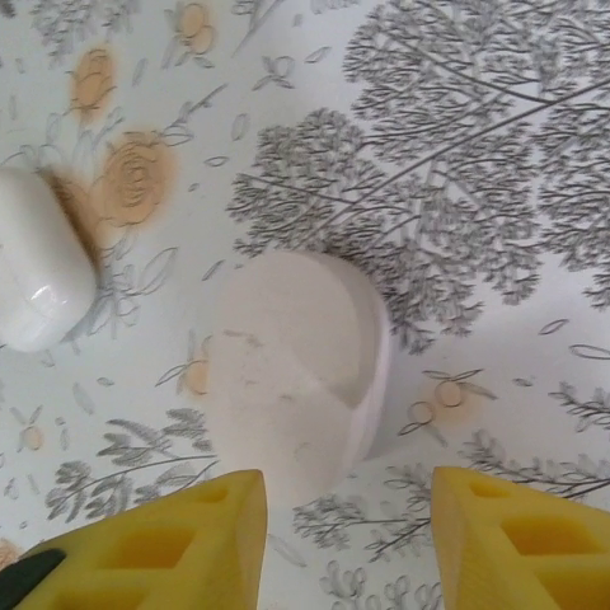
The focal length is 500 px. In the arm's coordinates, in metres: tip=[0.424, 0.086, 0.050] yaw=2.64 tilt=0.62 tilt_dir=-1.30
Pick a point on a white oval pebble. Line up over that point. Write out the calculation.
White oval pebble: pixel (300, 369)
Going straight down, the gripper lands at: (410, 443)
Offset right in the image ≈ -0.014 m
Offset up in the image ≈ 0.022 m
Image right, in the arm's axes = (cos(yaw), sin(yaw)) = (cos(2.64), sin(2.64)) = (-0.877, 0.481)
Image up, in the arm's axes = (-sin(yaw), cos(yaw)) = (-0.481, -0.877)
Move = offset right × image right + offset up × image up = -0.014 × (-0.877, 0.481) + 0.022 × (-0.481, -0.877) = (0.002, -0.026) m
Target = tip + move = (0.424, 0.086) + (0.002, -0.026) = (0.426, 0.060) m
Length of the move = √(0.002² + (-0.026)²) = 0.026 m
Lined up before moving (within 0.02 m)? 0.026 ≥ 0.02, so no
